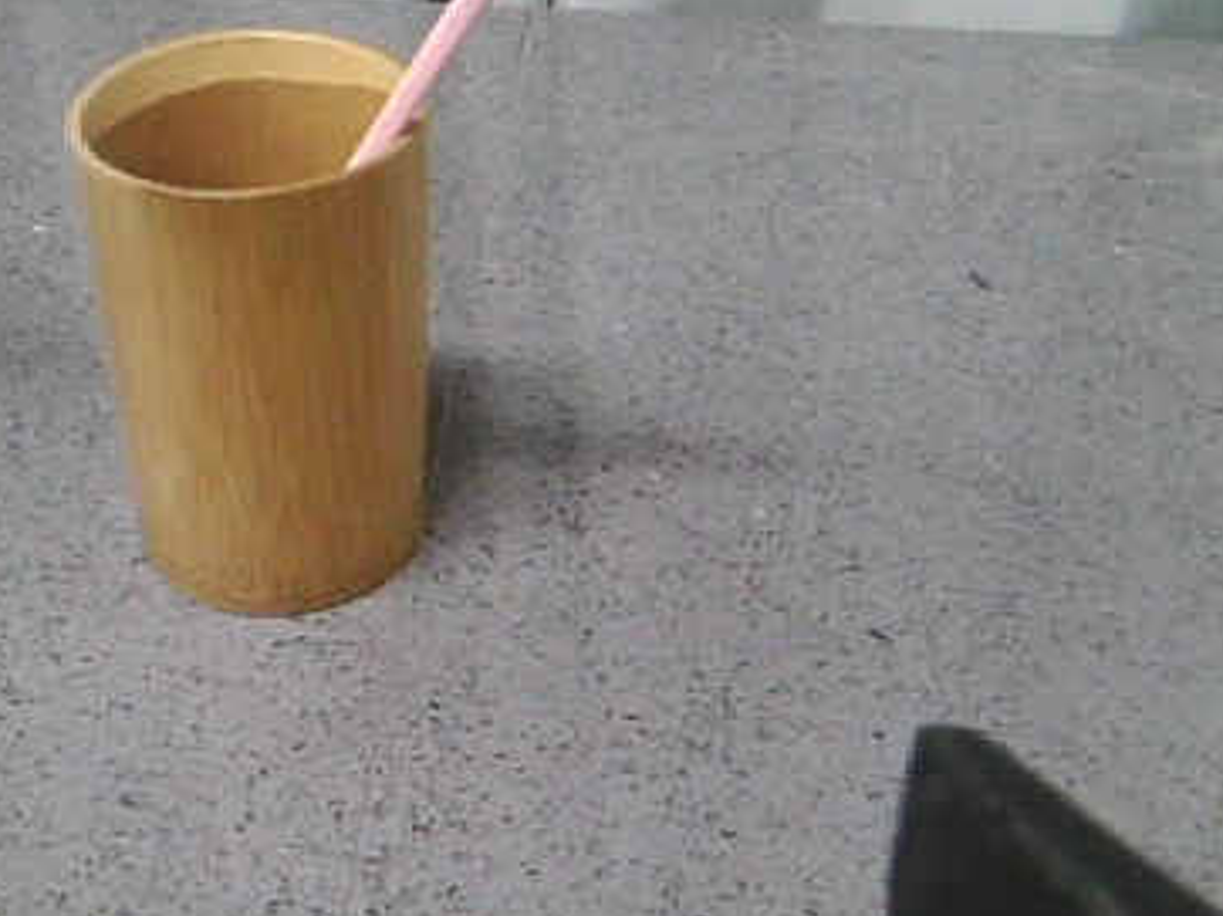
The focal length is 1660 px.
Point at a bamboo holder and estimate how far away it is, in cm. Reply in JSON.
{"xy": [261, 278], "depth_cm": 36.0}
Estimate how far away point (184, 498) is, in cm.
41.2
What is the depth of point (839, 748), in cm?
39.9
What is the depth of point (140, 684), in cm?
41.4
